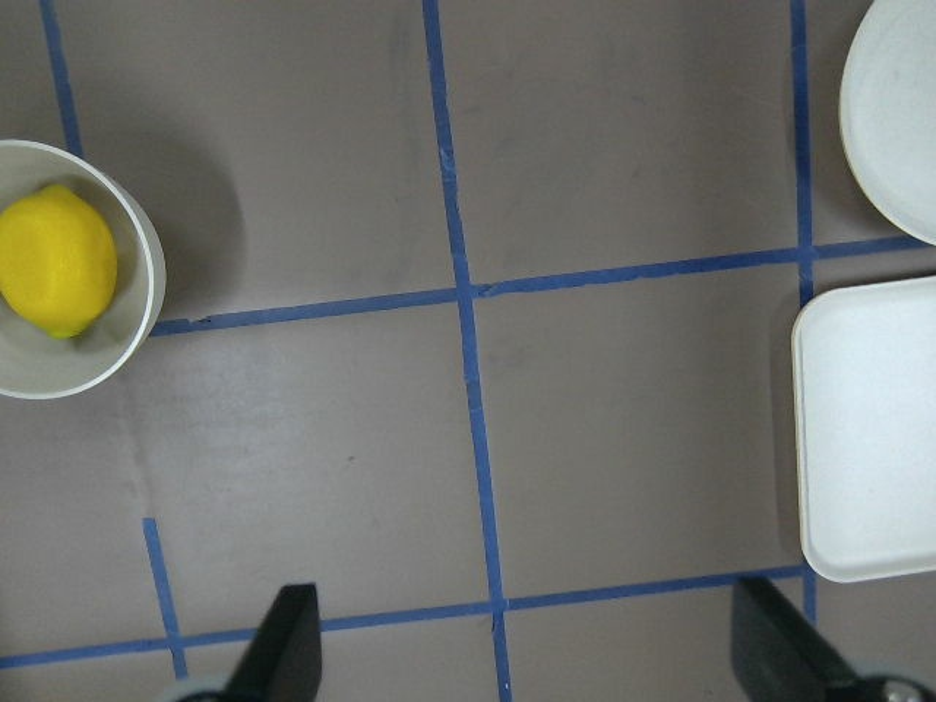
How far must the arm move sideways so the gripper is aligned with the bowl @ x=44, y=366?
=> 286 mm to the left
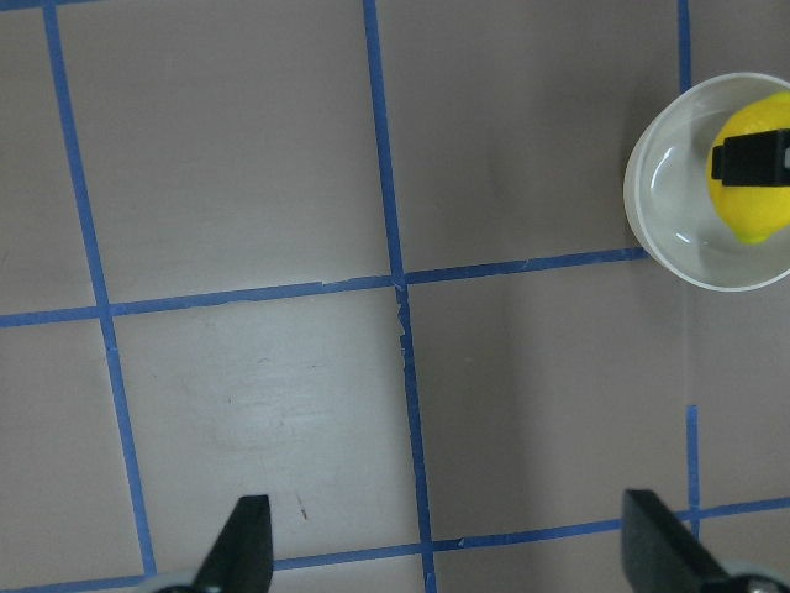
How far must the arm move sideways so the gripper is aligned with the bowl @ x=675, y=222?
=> 210 mm to the right
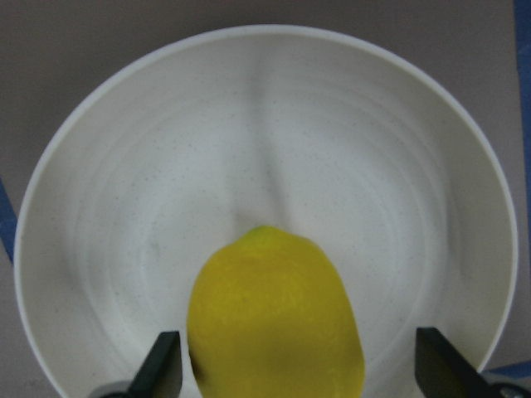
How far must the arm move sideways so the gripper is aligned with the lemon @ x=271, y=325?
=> 10 mm to the left
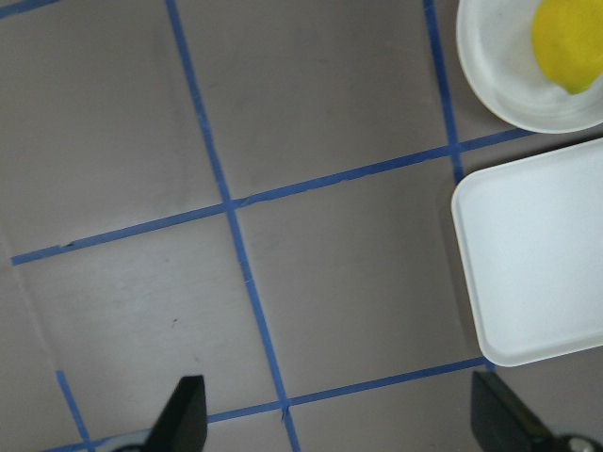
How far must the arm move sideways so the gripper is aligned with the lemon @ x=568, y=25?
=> 207 mm to the right
